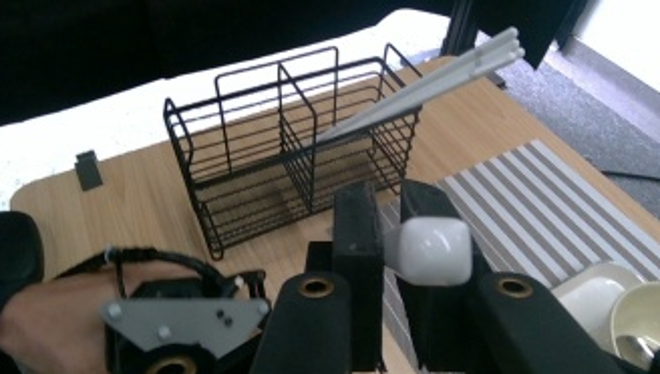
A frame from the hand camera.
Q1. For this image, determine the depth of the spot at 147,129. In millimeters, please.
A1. Maybe 1432 millimeters.

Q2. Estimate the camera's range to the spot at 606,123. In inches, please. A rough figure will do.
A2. Around 59 inches.

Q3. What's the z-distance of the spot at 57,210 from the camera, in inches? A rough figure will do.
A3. Roughly 18 inches from the viewpoint.

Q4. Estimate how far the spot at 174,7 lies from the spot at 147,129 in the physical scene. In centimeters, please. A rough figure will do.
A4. Roughly 43 centimeters in a straight line.

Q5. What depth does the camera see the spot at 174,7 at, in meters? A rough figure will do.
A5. Roughly 1.16 meters from the viewpoint.

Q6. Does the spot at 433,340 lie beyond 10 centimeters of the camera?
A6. nope

